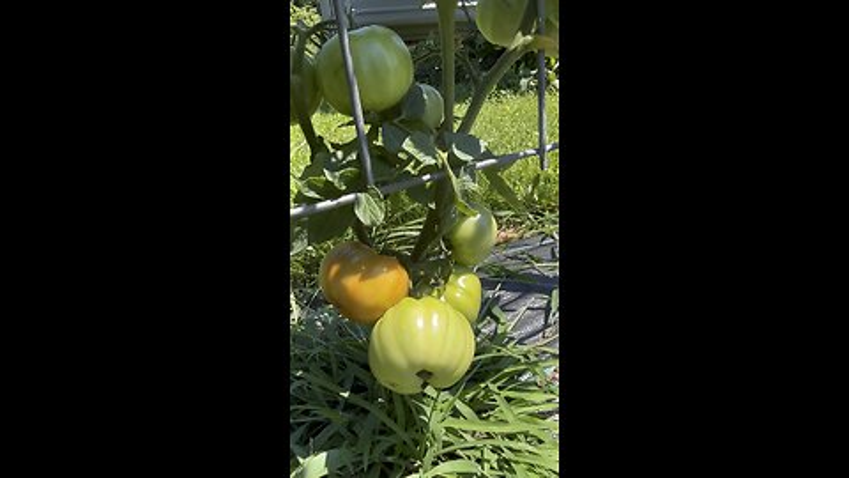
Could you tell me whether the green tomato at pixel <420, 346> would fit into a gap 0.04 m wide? no
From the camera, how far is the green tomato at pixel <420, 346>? That's 0.976 m.
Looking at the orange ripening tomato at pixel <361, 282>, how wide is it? Close to 0.072 m.
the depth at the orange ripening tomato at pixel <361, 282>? Around 1.012 m.
